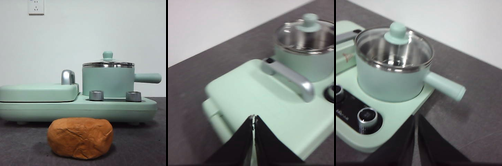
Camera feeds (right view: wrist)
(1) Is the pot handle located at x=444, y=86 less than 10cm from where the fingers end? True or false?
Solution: False.
